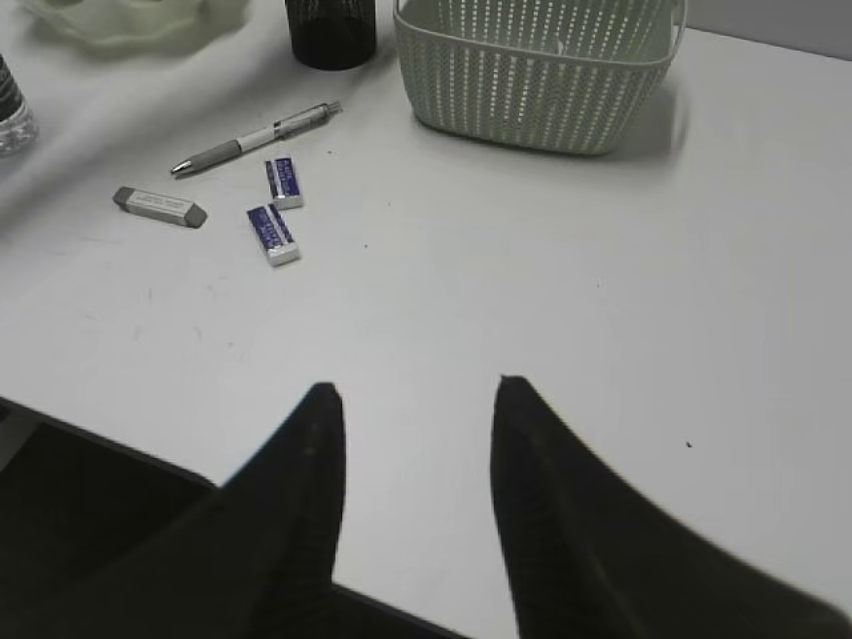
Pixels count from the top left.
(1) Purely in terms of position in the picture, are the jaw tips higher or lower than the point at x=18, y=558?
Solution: Higher.
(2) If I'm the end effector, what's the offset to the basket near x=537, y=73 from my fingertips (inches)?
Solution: 3.4 inches right, 1.0 inches up, 14.8 inches forward.
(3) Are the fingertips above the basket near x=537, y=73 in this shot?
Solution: No.
